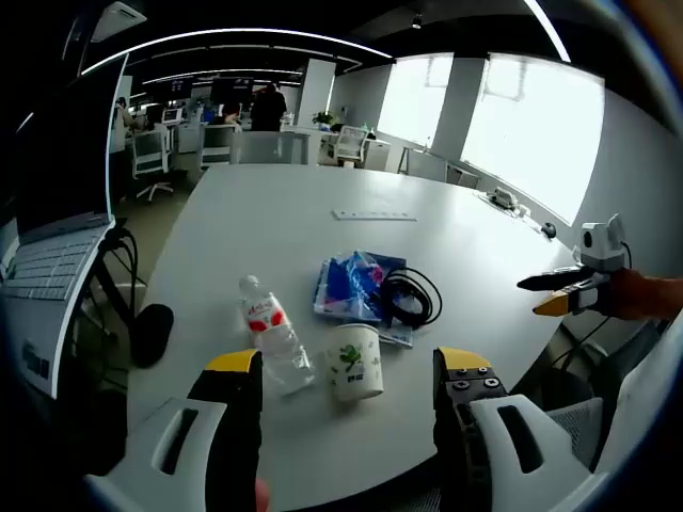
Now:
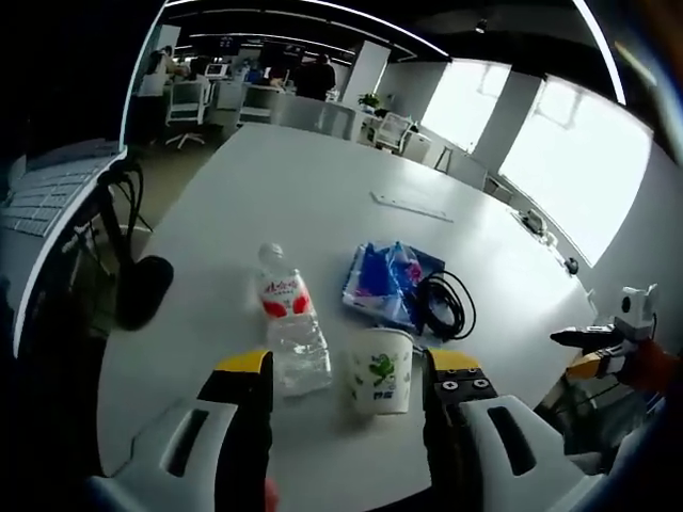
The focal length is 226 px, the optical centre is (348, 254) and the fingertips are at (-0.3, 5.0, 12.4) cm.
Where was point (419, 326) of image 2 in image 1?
[388, 320]
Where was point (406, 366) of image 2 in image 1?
[372, 352]
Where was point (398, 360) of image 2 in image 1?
[363, 347]
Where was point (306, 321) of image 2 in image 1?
[283, 330]
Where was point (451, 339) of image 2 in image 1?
[422, 325]
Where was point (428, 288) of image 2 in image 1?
[392, 285]
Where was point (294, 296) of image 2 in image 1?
[270, 313]
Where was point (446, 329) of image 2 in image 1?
[415, 317]
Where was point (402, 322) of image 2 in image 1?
[369, 319]
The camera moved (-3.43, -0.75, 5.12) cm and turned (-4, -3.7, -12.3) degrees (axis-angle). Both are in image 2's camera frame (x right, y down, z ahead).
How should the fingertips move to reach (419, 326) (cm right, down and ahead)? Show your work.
Match in image 1: (388, 320)
Lens distortion: too large to triangulate
Estimated depth: about 28.2 cm
Right of the camera: about 9.6 cm
Down from the camera: about 9.7 cm
Offset = (right, down, depth) - fingertips = (9.6, 9.7, 28.2) - (-0.3, 5.0, 12.4) = (9.9, 4.7, 15.8) cm
Would the fingertips close on that exact spot? no
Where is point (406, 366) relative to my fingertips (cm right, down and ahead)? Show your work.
Match in image 1: (372, 352)
Lens distortion: too large to triangulate
Estimated depth: about 19.0 cm
Right of the camera: about 5.5 cm
Down from the camera: about 10.6 cm
Offset = (right, down, depth) - fingertips = (5.5, 10.6, 19.0) - (-0.3, 5.0, 12.4) = (5.8, 5.6, 6.6) cm
Would the fingertips close on that exact spot? no
